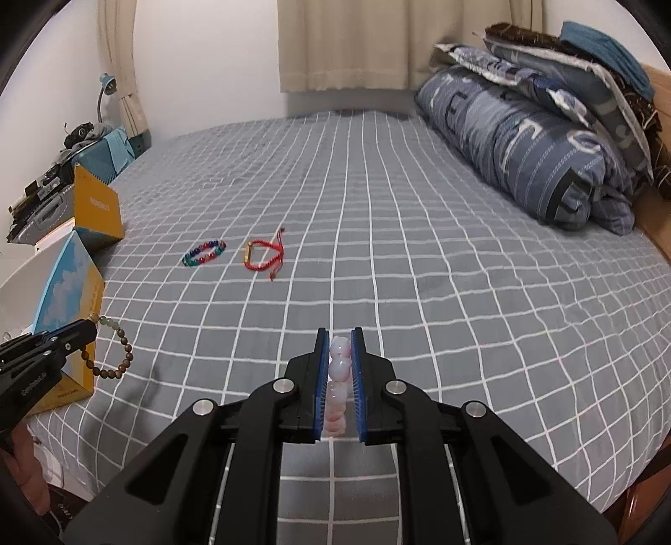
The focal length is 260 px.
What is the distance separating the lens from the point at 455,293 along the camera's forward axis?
0.944 ft

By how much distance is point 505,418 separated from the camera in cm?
17.0

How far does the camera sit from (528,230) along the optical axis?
1.243 feet

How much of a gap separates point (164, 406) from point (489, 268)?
41.8 centimetres

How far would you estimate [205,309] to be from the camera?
28.0 centimetres

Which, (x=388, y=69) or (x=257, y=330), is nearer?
(x=257, y=330)

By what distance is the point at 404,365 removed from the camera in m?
0.228

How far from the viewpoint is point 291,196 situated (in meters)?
0.523

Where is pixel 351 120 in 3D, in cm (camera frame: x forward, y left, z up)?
(93.2, -3.5, 62.8)

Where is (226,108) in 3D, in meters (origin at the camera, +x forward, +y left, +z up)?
(0.981, 0.570, 0.800)

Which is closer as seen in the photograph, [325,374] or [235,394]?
[325,374]

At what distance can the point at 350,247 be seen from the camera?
1.191ft

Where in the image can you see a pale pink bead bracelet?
[339,369]

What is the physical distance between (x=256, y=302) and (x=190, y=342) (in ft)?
0.304

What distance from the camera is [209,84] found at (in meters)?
0.877

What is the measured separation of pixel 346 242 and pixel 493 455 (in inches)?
13.48

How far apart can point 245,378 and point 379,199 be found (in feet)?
1.317
